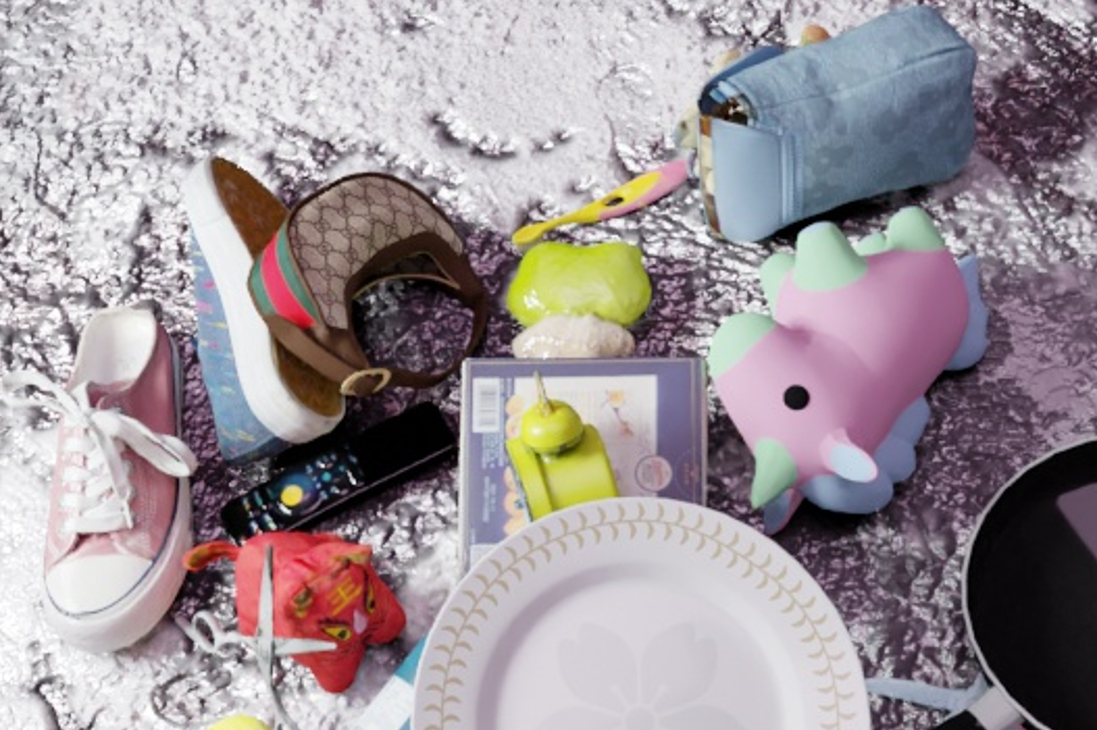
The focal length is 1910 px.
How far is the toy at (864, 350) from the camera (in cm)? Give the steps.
Opposite edges: (833, 223), (835, 513)
Actual size parallel to the image plane ≈ 17.3 cm
Size in pixels = √((835 - 833)² + (513 - 223)²) = 290 px
Distance from the camera = focal length × actual size / size in pixels = 1910 × 17.3 / 290 = 113.9 cm
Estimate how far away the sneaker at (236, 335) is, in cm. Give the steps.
Opposite edges: (218, 157), (283, 449)
Actual size parallel to the image plane ≈ 19.3 cm
Size in pixels = √((283 - 218)² + (449 - 157)²) = 299 px
Distance from the camera = focal length × actual size / size in pixels = 1910 × 19.3 / 299 = 123.3 cm
